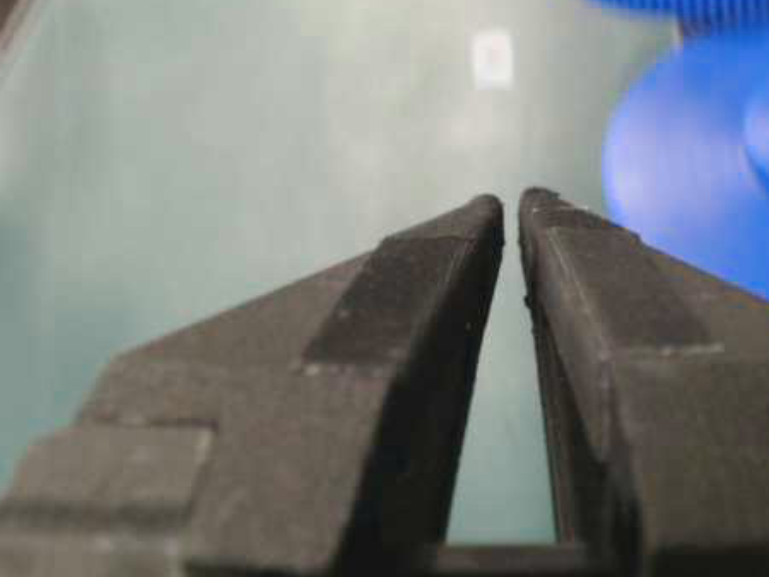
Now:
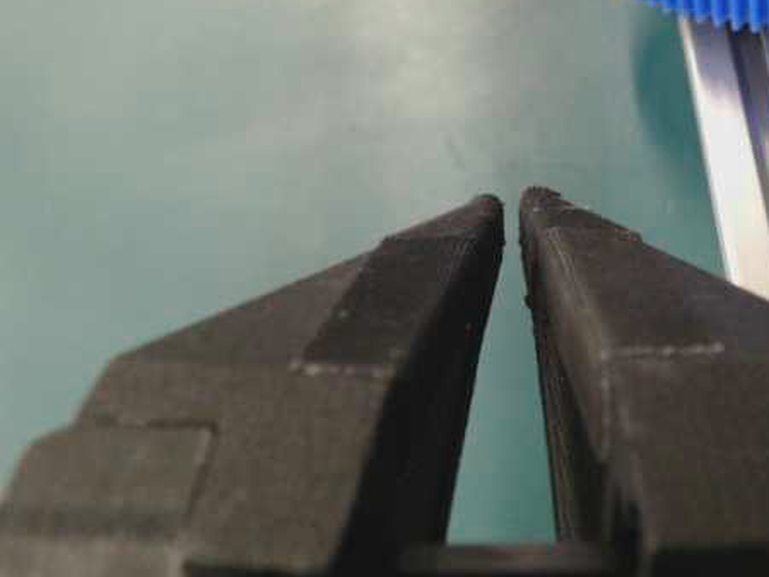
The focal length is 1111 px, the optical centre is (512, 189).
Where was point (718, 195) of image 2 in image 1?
hidden
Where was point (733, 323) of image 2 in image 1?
on the gripper
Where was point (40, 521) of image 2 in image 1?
on the gripper
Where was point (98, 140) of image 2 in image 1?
hidden
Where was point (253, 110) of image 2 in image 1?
hidden
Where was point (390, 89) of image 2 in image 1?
hidden
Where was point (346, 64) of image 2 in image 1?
hidden
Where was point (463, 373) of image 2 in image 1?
on the gripper
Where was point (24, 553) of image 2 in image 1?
on the gripper
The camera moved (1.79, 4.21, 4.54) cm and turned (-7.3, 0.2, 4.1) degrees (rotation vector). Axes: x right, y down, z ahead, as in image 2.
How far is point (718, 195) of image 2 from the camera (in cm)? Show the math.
Match in image 1: hidden, so can't triangulate
Depth: about 26.5 cm
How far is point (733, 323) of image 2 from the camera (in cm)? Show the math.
Match in image 1: it moves with the camera, so can't triangulate
Depth: about 9.5 cm
